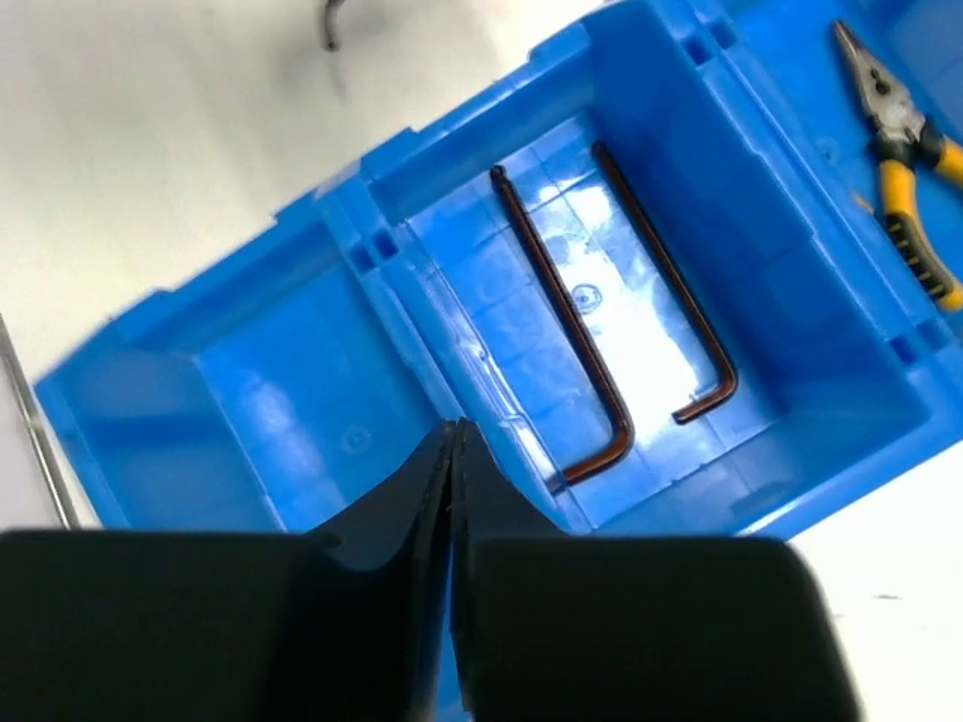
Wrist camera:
(1) From the hex key near (719, 394), is the pliers near (908, 139) down or up in the frame?
Solution: Up
(2) In the image, does the pliers near (908, 139) appear to the left of the gripper?
Solution: No
(3) Without touching the camera, which way should the hex key near (719, 394) be moved sideways so that it's centred horizontally in the frame?
Solution: Left
